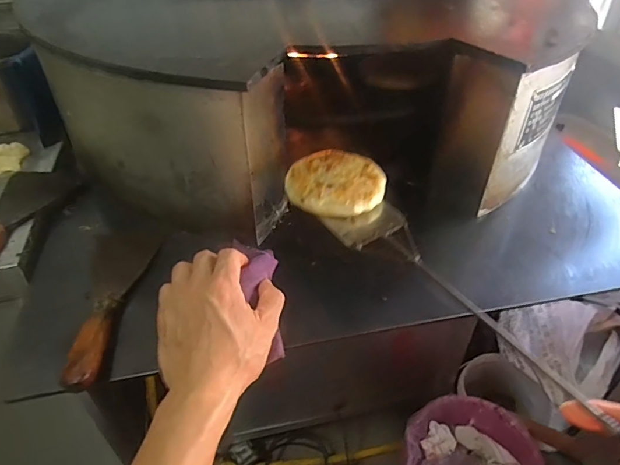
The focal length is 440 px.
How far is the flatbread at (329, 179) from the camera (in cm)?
47.1
